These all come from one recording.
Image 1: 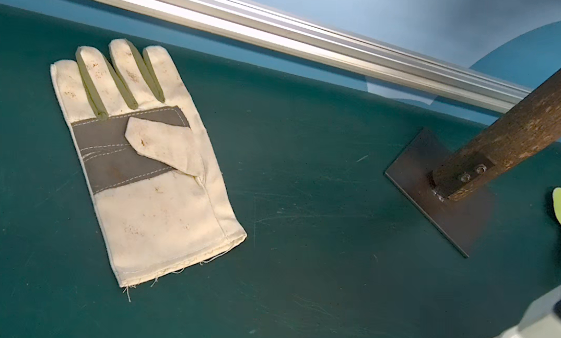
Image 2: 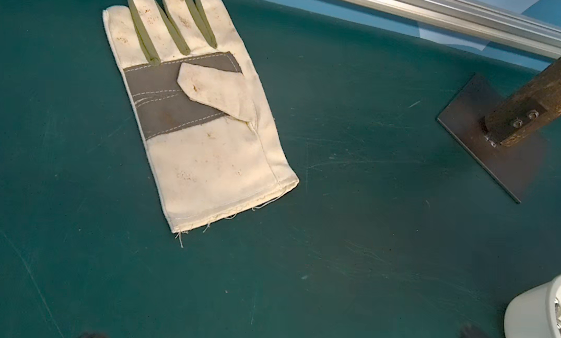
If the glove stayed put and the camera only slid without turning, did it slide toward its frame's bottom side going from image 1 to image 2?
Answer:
yes
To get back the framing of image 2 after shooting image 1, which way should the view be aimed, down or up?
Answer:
down
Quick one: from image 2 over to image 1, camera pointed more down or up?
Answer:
up
